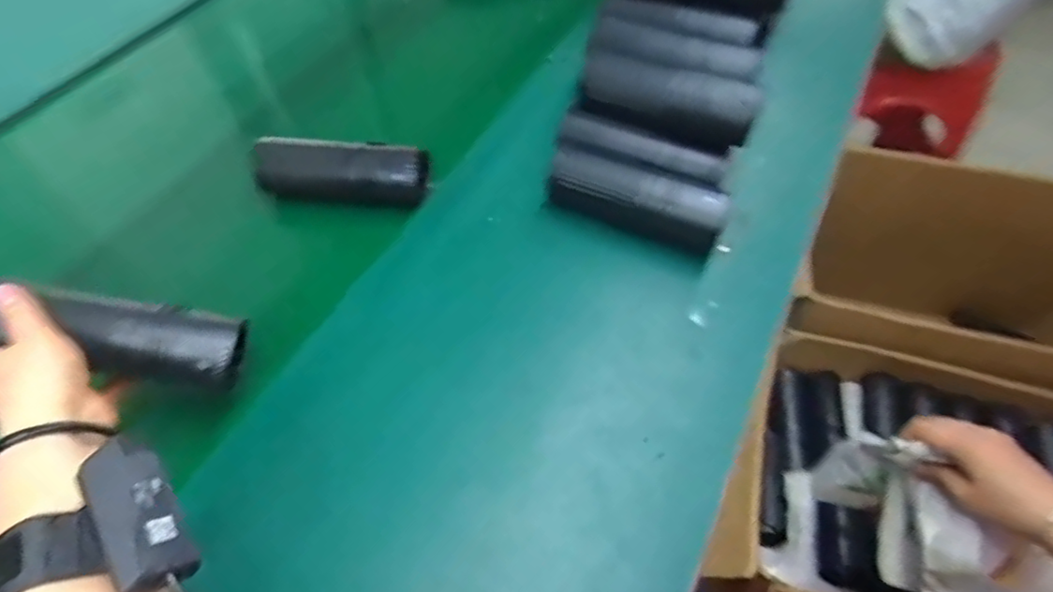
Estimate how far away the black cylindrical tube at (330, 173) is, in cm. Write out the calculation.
Edge pixels: (252, 165), (429, 178)
Actual size ≈ 17.0 cm
Size in pixels = √((429 - 252)² + (178 - 165)²) = 177 px
Focal length ≈ 600 px
Distance from the camera = focal length × actual size / size in pixels = 600 × 17.0 / 177 = 57.6 cm
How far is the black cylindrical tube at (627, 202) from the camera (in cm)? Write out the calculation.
Edge pixels: (550, 174), (723, 227)
Actual size ≈ 16.6 cm
Size in pixels = √((723 - 550)² + (227 - 174)²) = 181 px
Distance from the camera = focal length × actual size / size in pixels = 600 × 16.6 / 181 = 55.0 cm
